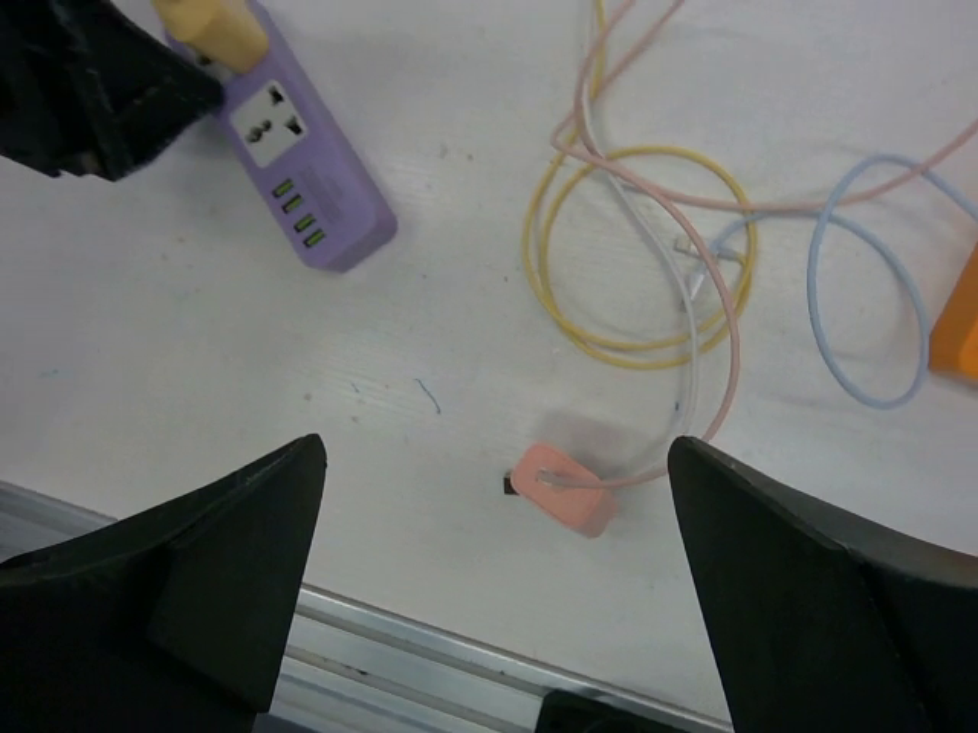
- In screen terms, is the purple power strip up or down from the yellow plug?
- Down
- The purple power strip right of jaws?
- No
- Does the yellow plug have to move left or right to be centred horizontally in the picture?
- Right
